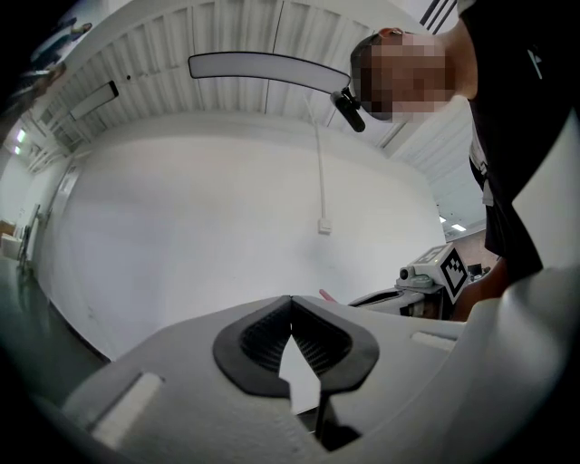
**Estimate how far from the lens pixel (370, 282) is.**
93.7 cm.

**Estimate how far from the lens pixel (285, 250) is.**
89.0 cm.

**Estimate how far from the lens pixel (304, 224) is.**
98.5 cm.

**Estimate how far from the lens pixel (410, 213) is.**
134.5 cm.

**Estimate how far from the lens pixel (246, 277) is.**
78.3 cm.

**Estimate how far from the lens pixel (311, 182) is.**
113.4 cm.

